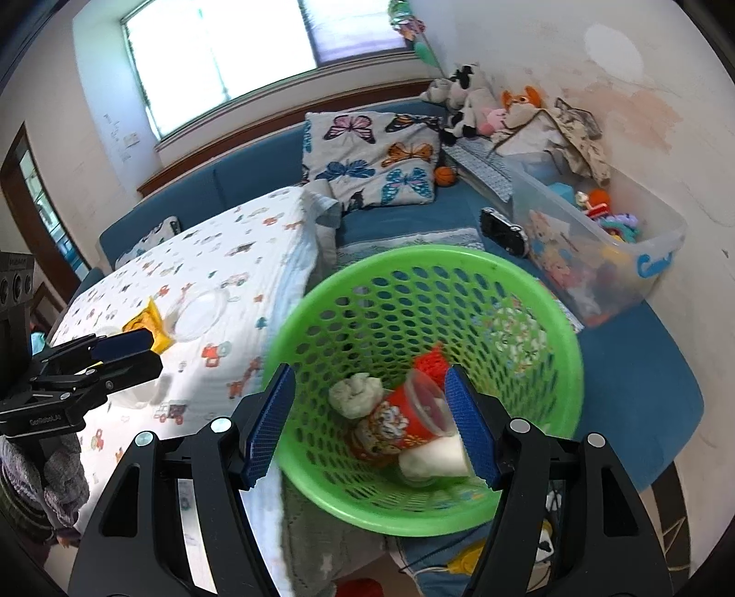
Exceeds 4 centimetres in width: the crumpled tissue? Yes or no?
Yes.
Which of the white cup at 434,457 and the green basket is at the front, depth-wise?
The green basket.
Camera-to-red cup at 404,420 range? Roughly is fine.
27 centimetres.
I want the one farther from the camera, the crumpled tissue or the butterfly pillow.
The butterfly pillow.
